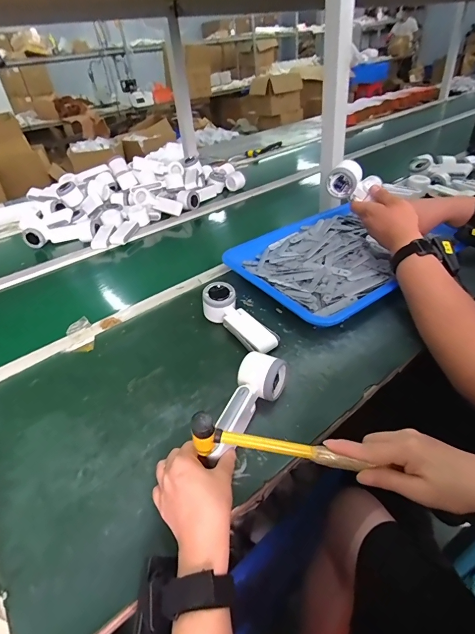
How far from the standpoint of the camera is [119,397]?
52.7cm

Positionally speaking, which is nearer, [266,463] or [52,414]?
[266,463]

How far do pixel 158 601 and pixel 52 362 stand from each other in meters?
0.42

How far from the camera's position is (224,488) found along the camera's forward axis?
35.3 cm

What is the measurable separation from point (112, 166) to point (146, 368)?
92.1 centimetres

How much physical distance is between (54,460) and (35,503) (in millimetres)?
52

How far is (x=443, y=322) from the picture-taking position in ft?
1.64

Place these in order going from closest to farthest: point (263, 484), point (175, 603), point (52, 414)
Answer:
1. point (175, 603)
2. point (263, 484)
3. point (52, 414)

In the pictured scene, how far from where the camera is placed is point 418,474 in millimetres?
317

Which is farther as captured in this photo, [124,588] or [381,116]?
[381,116]

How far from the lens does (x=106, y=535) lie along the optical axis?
377mm

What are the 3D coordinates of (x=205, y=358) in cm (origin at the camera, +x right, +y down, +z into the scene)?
(-5.4, 6.9, 59.4)

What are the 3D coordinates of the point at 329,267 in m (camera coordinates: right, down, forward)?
(0.179, -0.095, 0.682)

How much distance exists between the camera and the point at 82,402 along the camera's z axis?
0.53m

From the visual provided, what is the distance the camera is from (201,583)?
11.03 inches

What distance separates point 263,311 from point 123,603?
0.46 meters

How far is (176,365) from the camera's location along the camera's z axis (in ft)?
1.93

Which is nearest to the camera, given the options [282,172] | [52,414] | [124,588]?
[124,588]

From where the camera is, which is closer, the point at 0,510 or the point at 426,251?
the point at 0,510

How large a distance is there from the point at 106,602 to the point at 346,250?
0.66 metres

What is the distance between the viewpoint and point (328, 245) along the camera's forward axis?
2.430 feet

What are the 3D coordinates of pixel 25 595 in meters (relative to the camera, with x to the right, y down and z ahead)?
(-0.204, 0.268, 0.339)

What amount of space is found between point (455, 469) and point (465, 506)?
32 millimetres
